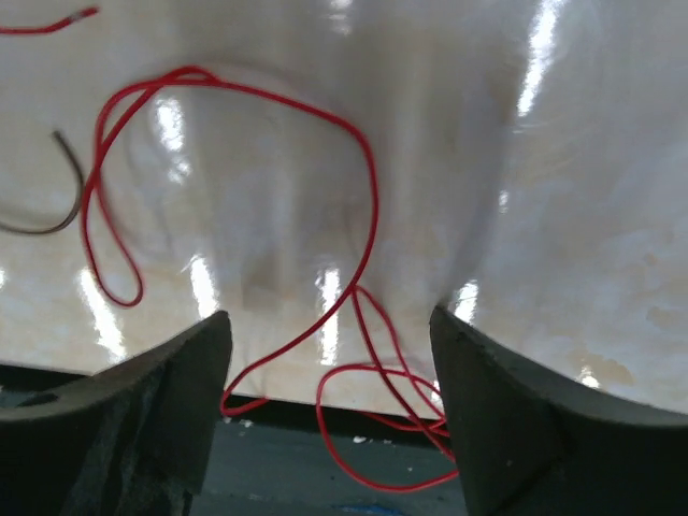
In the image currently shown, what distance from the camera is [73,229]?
0.147 meters

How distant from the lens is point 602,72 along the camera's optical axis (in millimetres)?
100

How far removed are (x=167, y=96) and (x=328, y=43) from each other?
4.7cm

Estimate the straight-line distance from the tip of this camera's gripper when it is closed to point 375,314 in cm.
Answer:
1.6

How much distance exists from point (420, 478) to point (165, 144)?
0.625 feet

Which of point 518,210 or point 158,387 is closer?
point 158,387

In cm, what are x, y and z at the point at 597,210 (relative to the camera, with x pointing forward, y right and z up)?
(12.0, 7.3, 1.5)

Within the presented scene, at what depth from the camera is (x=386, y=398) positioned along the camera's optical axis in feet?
0.596

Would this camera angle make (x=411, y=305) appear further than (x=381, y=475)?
No

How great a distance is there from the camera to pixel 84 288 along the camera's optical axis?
0.164m

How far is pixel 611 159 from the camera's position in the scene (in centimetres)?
11.1

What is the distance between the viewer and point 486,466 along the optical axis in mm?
98

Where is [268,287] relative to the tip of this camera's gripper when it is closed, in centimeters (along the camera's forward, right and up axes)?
(0.3, -2.4, 1.1)

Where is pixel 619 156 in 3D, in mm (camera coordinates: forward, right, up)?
(110, 73, 28)

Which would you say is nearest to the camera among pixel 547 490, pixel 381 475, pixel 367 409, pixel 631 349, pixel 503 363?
pixel 547 490

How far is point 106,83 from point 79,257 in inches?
2.76

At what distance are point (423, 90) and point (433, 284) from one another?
6.3cm

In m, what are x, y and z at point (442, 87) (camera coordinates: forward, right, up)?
(0.106, 0.025, 0.044)

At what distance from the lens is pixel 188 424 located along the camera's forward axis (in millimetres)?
105

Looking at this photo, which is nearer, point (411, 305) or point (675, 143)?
point (675, 143)

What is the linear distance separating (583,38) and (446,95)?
0.106ft

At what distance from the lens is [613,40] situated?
95 mm

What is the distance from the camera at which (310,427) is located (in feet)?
0.655

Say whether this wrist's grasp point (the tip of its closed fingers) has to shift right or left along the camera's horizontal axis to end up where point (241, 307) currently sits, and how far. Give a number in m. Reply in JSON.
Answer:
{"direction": "left", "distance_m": 0.035}

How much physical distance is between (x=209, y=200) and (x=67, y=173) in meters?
0.047

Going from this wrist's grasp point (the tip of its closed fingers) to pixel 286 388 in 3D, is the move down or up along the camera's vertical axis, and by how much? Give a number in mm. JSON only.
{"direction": "down", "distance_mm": 36}

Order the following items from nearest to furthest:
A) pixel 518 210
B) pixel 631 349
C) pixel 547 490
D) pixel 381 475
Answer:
1. pixel 547 490
2. pixel 518 210
3. pixel 631 349
4. pixel 381 475
